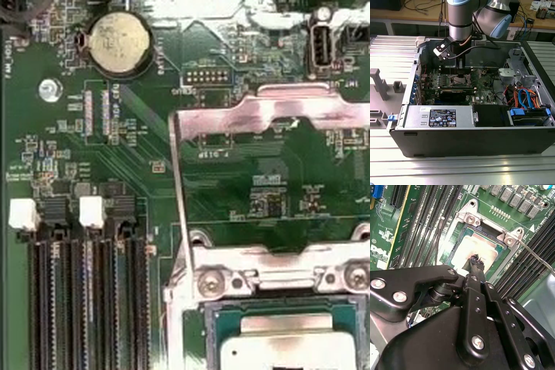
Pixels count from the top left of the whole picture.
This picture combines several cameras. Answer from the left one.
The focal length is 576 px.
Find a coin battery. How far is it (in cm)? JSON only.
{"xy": [121, 45], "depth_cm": 18.5}
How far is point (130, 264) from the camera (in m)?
0.183
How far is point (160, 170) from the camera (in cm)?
18.8
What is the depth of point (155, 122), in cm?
19.0
